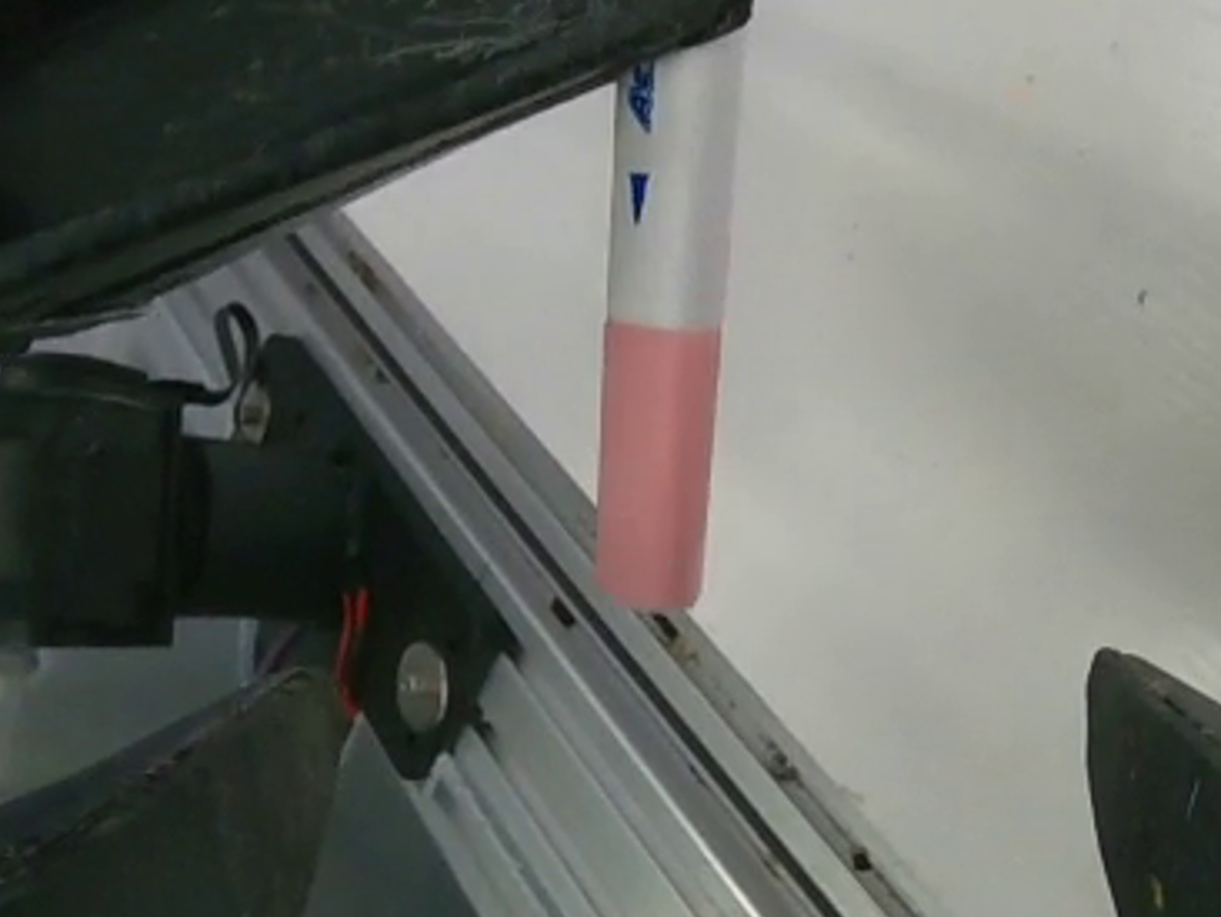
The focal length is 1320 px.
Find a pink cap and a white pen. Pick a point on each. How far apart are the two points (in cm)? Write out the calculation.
Pink cap: at (662, 371), depth ~ 13.5 cm
White pen: at (662, 105), depth ~ 13.0 cm
Offset in the image plane ~ 2.6 cm
Depth offset = 13.5 - 13.0 = 0.5 cm
Total distance = sqrt(offset in the image plane**2 + depth offset**2) = sqrt(2.6**2 + 0.5**2) = 2.6 cm
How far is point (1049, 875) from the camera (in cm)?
27.4
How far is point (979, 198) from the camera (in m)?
0.296
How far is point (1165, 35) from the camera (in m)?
0.265
